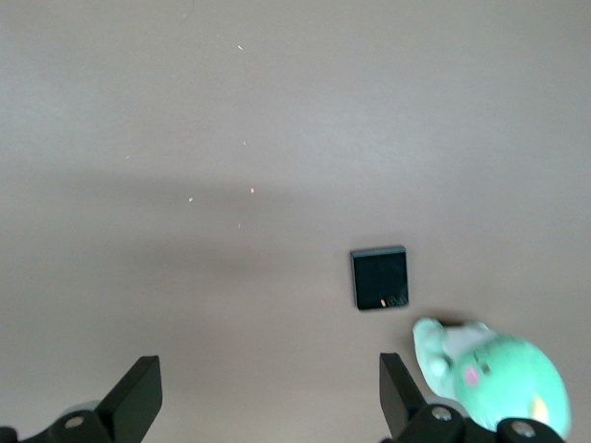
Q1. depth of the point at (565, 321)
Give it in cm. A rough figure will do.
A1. 51 cm

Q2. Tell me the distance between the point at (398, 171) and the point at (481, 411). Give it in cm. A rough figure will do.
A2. 29 cm

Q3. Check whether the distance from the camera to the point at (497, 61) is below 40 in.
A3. Yes

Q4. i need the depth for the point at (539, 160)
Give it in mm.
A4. 482 mm

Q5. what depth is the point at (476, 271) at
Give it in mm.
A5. 506 mm

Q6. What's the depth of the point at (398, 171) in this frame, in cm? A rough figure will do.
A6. 49 cm

